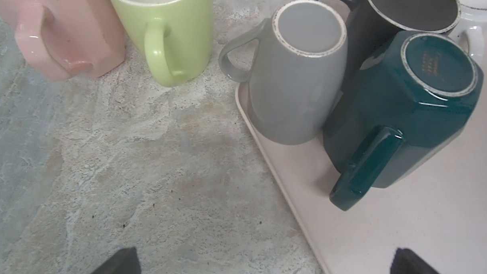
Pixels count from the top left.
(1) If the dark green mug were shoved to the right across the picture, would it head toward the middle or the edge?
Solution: the edge
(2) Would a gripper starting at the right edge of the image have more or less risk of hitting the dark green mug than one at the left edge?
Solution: more
